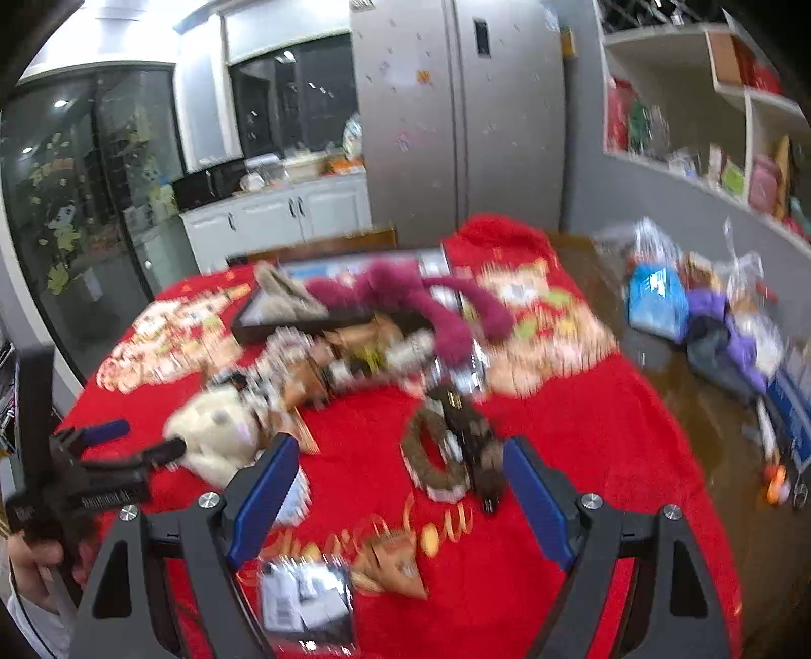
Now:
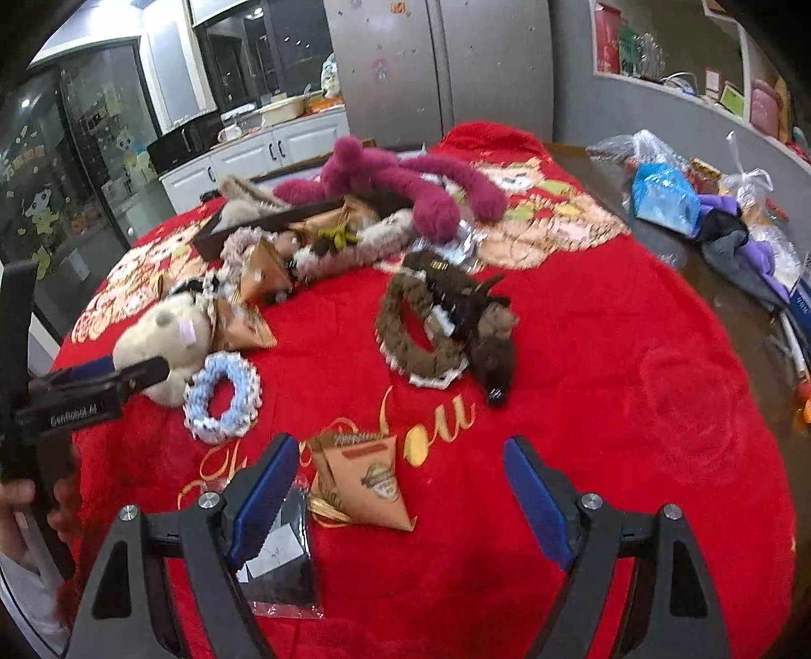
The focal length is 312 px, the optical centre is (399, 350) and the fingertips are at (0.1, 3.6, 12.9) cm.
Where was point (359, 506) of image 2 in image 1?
[391, 582]
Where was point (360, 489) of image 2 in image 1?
[394, 571]
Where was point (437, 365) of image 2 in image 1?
[448, 484]
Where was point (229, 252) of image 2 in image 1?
[271, 355]
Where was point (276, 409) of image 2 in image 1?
[323, 507]
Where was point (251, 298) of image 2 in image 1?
[293, 404]
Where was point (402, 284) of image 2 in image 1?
[425, 416]
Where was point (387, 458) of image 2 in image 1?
[411, 550]
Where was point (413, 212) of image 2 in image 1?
[434, 339]
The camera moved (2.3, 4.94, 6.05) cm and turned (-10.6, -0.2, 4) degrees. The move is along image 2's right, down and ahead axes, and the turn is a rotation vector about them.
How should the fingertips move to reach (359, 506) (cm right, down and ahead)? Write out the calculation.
Match in image 1: (391, 582)
Lens distortion: too large to triangulate
Depth by eye ≈ 11.9 cm
Right of the camera ≈ -1.7 cm
Down from the camera ≈ 6.6 cm
From the fingertips = (right, down, depth) − fingertips = (-1.7, 6.6, 11.9) − (0.1, 3.6, 12.9) = (-1.8, 3.0, -1.0) cm
Between the fingers? no
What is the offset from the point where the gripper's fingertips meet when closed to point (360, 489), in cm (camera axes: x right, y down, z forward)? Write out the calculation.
Match in image 1: (394, 571)
Lens distortion: too large to triangulate
Depth by eye ≈ 11.9 cm
Right of the camera ≈ -1.6 cm
Down from the camera ≈ 5.8 cm
From the fingertips = (right, down, depth) − fingertips = (-1.6, 5.8, 11.9) − (0.1, 3.6, 12.9) = (-1.7, 2.2, -1.0) cm
Between the fingers? maybe
